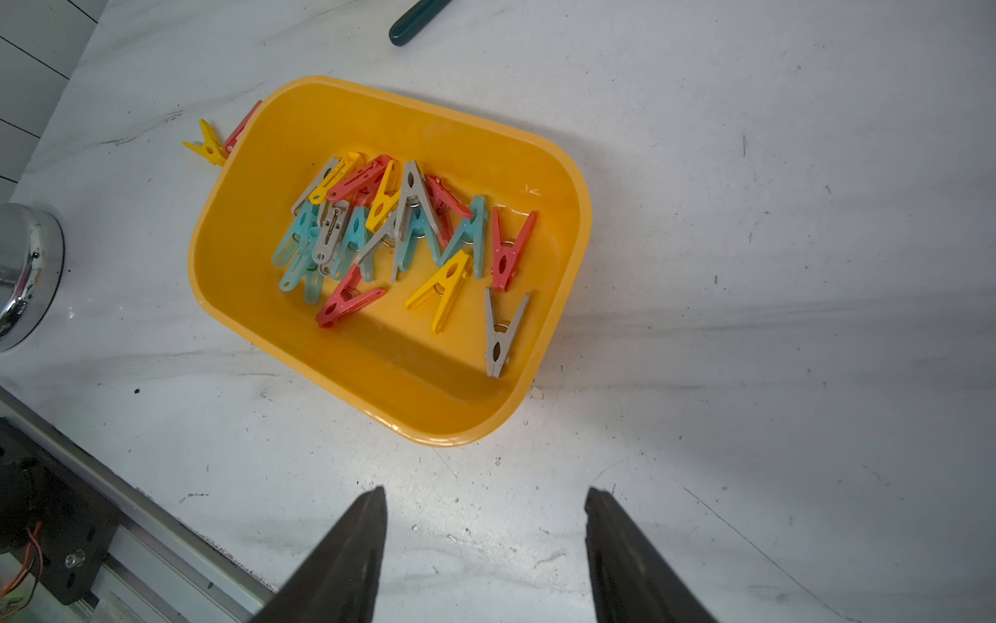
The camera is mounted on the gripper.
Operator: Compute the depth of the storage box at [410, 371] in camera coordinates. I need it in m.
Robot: 0.25
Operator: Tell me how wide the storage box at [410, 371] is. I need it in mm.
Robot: 170
